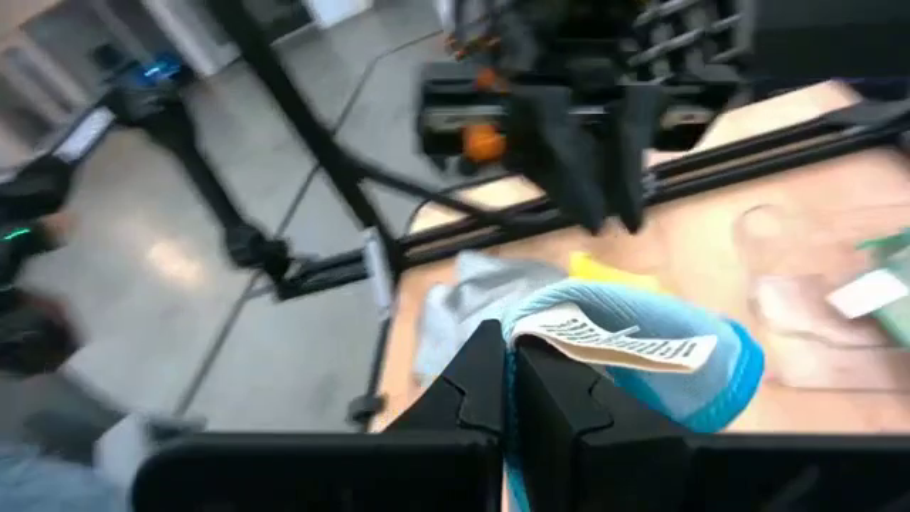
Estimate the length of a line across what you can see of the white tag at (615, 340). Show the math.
True span ≈ 3.6 cm
Edge pixels: (523, 320), (704, 361)
Apparent span = √((704 − 523)² + (361 − 320)²) = 186 px
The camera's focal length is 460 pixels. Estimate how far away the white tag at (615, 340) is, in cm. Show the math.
Distance = focal length × true span / apparent span = 460 × 3.6 / 186 = 8.9 cm
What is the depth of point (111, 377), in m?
2.522
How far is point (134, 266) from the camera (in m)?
3.508
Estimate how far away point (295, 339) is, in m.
2.144
